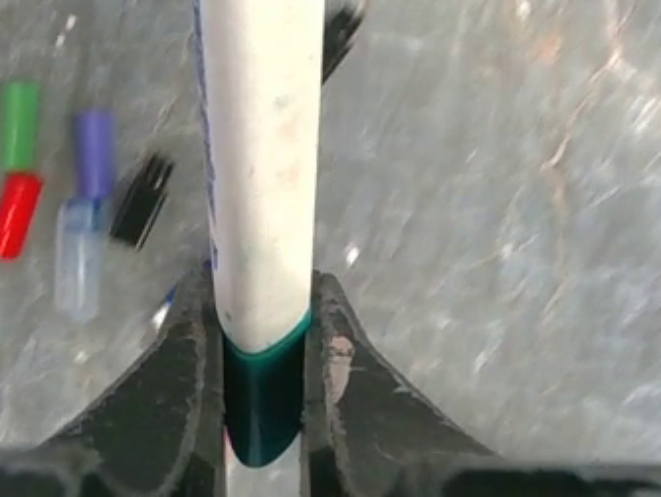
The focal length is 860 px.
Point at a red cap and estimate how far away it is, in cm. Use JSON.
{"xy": [18, 198], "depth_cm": 30.0}
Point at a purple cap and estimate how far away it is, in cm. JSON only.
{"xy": [95, 125], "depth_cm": 29.9}
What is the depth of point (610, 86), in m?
0.321
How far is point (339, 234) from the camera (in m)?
0.318
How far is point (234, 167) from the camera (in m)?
0.091
